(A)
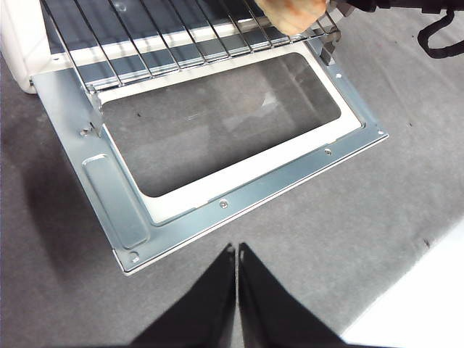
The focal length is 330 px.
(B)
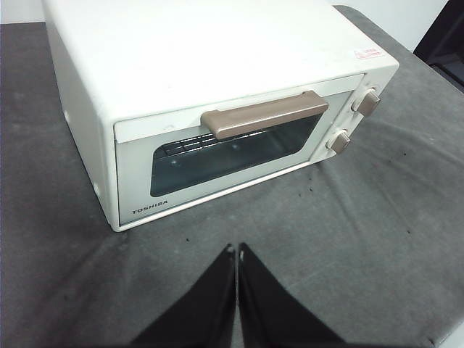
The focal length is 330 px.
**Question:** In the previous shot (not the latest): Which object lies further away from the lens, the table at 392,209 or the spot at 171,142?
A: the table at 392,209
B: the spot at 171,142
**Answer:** A: the table at 392,209

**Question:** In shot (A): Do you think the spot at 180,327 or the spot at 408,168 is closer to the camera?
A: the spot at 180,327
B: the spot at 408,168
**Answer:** A: the spot at 180,327

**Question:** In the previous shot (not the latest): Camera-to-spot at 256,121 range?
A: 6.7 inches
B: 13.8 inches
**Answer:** B: 13.8 inches

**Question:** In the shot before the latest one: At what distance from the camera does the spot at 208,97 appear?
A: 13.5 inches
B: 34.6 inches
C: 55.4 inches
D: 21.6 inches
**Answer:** A: 13.5 inches

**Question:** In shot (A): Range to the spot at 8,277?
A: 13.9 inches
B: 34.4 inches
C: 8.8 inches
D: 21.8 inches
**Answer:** C: 8.8 inches

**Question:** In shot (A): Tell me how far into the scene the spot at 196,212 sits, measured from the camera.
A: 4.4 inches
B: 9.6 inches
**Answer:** B: 9.6 inches

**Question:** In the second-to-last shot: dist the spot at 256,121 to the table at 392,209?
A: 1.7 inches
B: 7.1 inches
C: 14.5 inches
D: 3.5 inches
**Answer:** B: 7.1 inches

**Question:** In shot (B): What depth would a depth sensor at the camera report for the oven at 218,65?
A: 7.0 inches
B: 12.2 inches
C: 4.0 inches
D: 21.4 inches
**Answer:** B: 12.2 inches

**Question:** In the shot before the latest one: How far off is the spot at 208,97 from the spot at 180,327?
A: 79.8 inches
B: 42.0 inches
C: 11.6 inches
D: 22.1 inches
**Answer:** C: 11.6 inches

